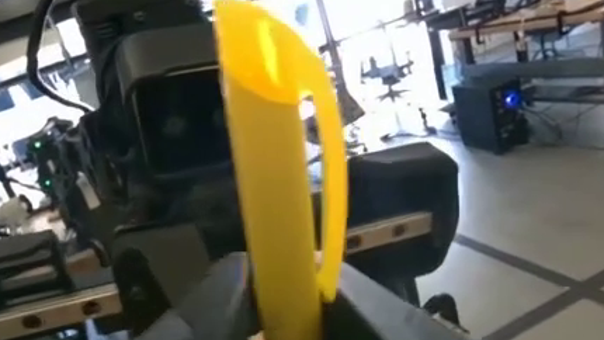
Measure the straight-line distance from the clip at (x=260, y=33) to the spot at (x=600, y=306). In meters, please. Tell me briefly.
Approximately 2.18 m.
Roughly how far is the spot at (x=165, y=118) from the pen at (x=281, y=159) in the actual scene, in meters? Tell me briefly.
It's about 0.09 m.
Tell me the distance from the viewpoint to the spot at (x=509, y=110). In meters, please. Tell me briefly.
It's about 3.51 m away.
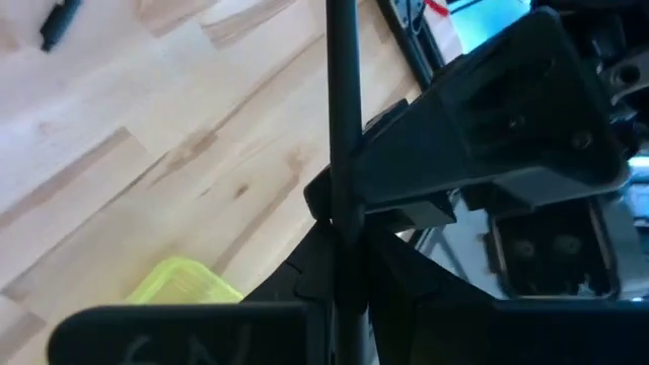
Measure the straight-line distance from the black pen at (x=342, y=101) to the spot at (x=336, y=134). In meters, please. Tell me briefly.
Approximately 0.01 m.
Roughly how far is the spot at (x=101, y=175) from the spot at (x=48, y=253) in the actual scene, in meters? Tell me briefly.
It's about 0.08 m.
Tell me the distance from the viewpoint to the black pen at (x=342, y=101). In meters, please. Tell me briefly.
It's about 0.10 m away.
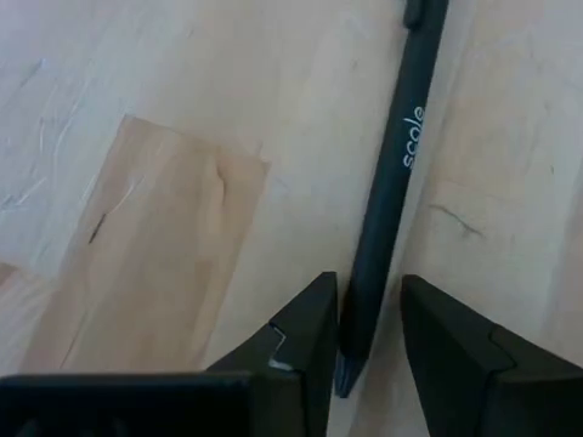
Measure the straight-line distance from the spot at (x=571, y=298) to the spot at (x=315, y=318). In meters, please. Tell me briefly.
Approximately 0.07 m.
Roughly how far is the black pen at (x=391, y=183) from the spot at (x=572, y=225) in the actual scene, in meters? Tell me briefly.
It's about 0.05 m.
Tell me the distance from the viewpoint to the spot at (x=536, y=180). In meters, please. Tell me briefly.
It's about 0.10 m away.
